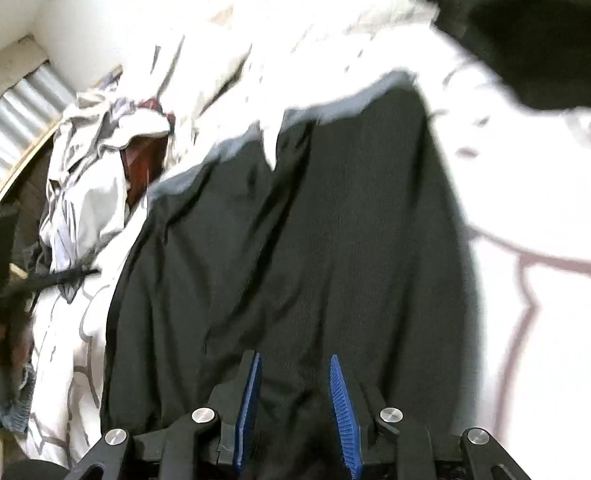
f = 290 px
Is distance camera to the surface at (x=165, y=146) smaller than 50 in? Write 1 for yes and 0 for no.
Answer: 1
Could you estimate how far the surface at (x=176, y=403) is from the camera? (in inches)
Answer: 8.0
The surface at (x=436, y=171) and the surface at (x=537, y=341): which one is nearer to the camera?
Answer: surface at (x=537, y=341)
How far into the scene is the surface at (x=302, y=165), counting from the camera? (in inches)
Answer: 12.7
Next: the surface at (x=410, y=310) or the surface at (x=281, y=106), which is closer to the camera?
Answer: surface at (x=410, y=310)
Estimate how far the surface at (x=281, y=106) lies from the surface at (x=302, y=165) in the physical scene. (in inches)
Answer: 8.2
